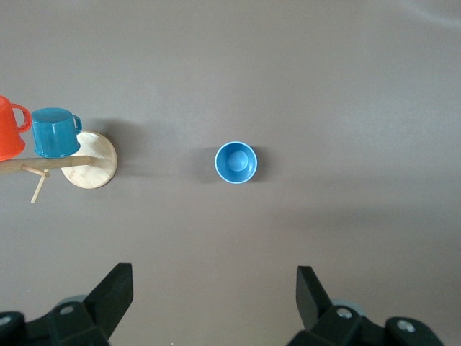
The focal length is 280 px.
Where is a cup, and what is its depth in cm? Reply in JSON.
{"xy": [56, 127], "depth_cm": 48.1}
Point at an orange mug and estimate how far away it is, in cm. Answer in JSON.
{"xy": [11, 143], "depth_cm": 36.8}
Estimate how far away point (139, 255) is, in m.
0.656
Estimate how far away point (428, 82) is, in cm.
59.1
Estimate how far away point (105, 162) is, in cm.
62.6
